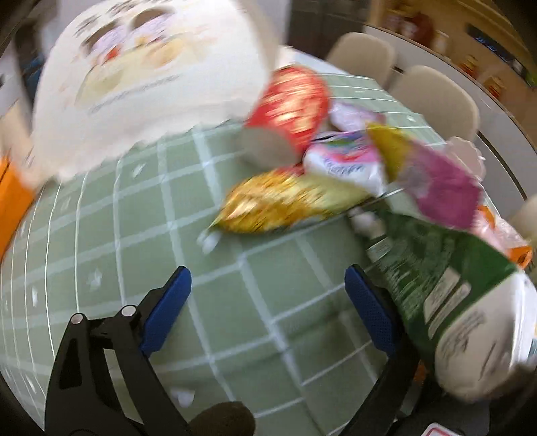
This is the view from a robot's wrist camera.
If one arm comes in from the left edge of the photo and another from the right, which arm is nearer to the white paper bag located at <141, 87>, left or right?
[a] left
[b] right
a

In a left-to-right scan of the image, is the white paper bag located at <141, 87> met after or before the midpoint?
[a] after
[b] before
b

